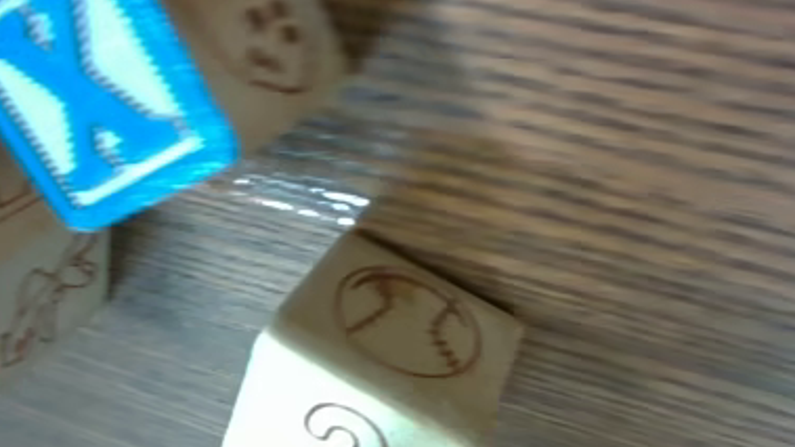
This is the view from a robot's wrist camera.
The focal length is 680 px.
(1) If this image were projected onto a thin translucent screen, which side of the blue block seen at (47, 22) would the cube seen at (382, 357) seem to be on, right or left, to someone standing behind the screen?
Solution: left
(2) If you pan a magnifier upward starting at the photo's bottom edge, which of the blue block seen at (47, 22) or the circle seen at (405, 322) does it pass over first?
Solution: the circle
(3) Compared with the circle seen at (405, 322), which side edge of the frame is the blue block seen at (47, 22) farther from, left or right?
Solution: right
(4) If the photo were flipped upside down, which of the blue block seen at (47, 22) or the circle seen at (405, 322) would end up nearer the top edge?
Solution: the circle
